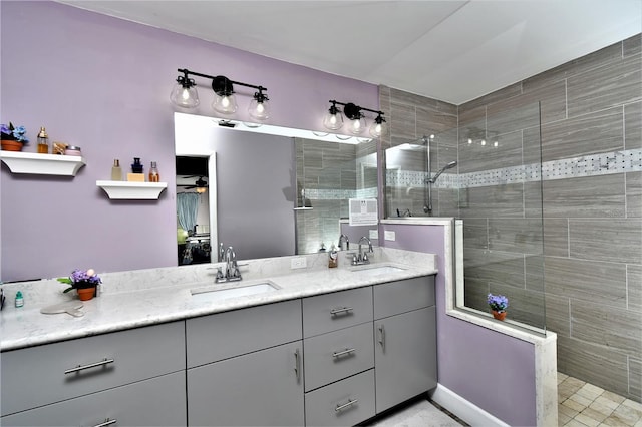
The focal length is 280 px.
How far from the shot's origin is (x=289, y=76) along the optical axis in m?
2.17

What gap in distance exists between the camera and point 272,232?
6.84 ft

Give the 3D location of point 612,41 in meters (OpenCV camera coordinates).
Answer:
(2.10, -1.24, 1.99)

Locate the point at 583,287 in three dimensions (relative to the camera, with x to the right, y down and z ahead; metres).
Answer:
(2.05, 0.58, 2.16)

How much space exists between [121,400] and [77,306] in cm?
53

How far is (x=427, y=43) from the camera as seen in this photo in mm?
2004

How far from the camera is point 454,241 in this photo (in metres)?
1.96

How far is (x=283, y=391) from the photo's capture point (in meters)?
1.44

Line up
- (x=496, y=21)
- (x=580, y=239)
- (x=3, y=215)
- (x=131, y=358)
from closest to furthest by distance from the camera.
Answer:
(x=131, y=358) → (x=3, y=215) → (x=496, y=21) → (x=580, y=239)

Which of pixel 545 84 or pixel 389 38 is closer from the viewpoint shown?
pixel 389 38

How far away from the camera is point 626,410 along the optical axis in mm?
1842

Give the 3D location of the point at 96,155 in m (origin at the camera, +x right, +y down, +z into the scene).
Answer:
(-1.28, -0.33, 1.58)

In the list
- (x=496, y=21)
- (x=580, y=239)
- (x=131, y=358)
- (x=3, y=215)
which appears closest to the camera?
(x=131, y=358)

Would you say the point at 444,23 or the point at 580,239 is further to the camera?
the point at 580,239

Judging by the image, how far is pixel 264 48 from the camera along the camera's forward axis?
1.99 metres

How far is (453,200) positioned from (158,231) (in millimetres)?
2102

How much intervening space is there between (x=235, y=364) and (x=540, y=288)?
1745mm

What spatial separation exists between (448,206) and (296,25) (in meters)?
1.69

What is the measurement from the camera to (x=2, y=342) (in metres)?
0.97

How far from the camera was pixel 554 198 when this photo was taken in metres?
2.33

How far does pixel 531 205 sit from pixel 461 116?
72.1 inches

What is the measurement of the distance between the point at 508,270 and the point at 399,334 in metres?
0.82
